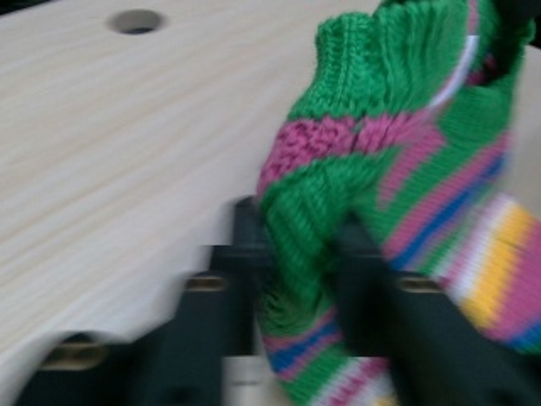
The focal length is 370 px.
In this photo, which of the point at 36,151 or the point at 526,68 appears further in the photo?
the point at 526,68

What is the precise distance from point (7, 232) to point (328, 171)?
0.180 m

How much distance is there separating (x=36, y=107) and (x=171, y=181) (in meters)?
0.121

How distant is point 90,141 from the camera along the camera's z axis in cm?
23.0

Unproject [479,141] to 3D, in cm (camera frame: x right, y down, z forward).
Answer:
(9.4, -2.8, 16.8)

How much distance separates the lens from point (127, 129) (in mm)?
239

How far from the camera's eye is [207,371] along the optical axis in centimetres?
5.1

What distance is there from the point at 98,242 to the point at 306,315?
13.1cm

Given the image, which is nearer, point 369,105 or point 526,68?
point 369,105

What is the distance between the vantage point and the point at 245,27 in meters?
0.333

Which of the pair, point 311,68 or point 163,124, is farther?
point 311,68

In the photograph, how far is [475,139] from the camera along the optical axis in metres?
0.168

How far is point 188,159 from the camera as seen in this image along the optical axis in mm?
226

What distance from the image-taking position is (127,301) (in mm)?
168

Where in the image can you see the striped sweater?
(408,193)

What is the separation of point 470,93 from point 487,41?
0.067ft

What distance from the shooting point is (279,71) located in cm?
29.4

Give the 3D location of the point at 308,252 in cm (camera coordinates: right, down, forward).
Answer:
(0.9, 1.2, 9.2)
